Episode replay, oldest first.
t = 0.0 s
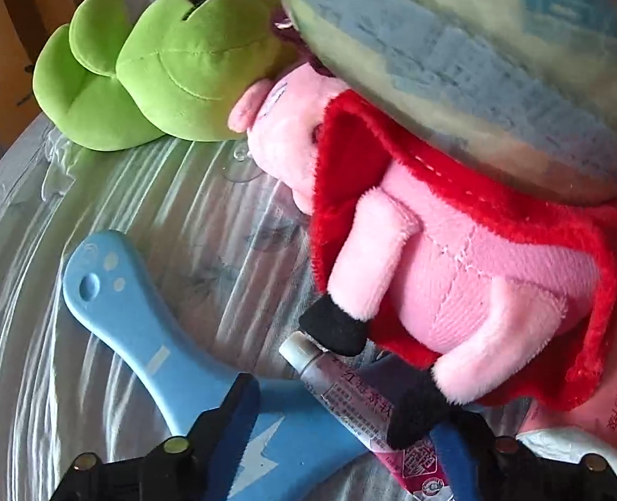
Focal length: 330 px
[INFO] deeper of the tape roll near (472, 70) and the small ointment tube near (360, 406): the small ointment tube
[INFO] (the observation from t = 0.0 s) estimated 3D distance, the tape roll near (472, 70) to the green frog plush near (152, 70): 145 mm
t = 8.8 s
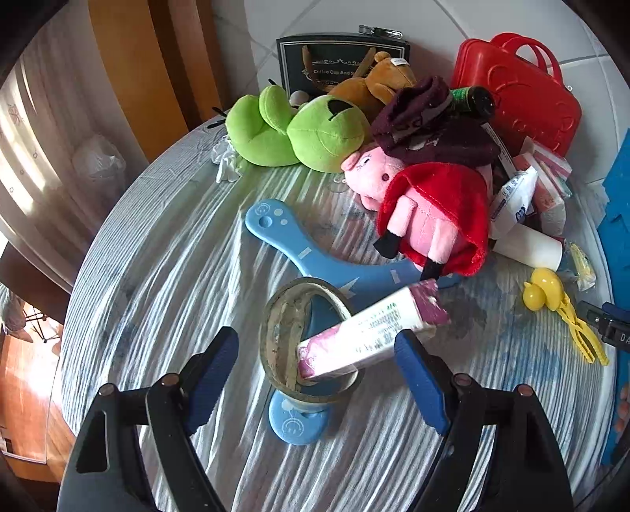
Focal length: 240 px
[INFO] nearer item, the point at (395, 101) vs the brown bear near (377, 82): the point at (395, 101)
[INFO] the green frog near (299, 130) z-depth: 244 mm
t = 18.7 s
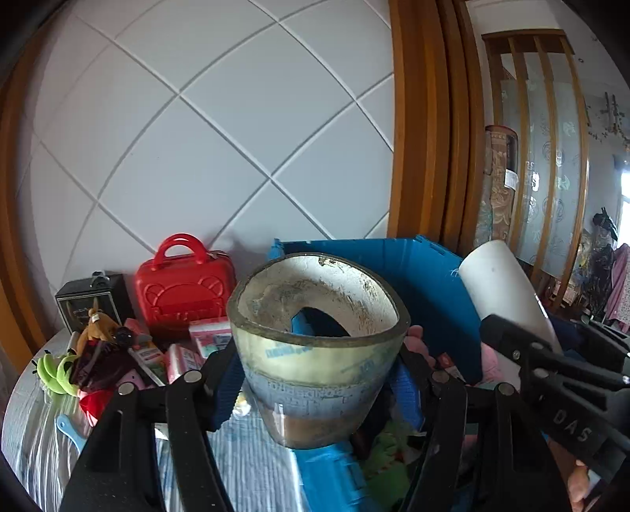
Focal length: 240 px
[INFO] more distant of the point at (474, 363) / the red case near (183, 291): the red case near (183, 291)
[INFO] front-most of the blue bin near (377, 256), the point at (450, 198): the blue bin near (377, 256)
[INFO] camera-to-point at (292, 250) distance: 548 mm
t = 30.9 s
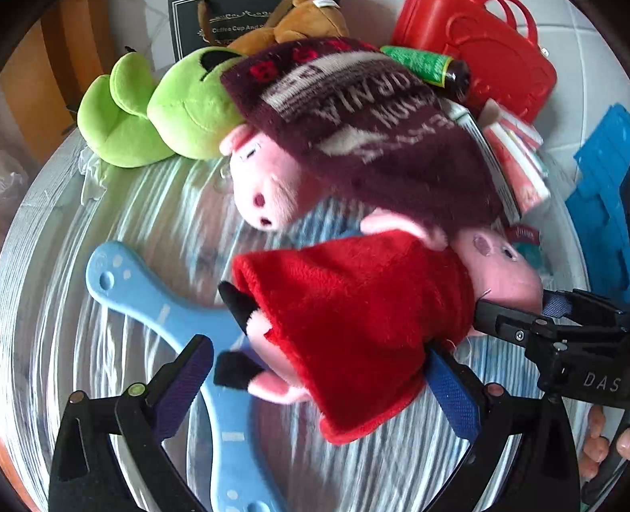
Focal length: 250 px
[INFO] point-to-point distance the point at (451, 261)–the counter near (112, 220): 269 mm
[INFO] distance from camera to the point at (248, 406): 127 mm
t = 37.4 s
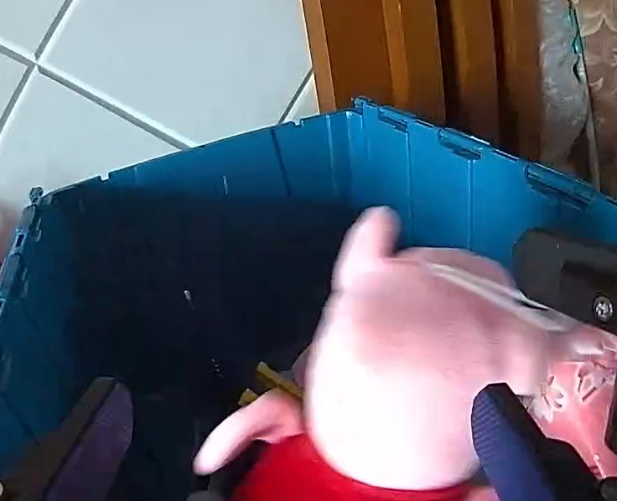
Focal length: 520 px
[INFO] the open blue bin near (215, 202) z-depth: 566 mm
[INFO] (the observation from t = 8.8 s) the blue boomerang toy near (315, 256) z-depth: 242 mm
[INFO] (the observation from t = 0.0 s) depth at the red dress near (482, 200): 56 mm
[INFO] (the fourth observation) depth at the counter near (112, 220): 173 mm
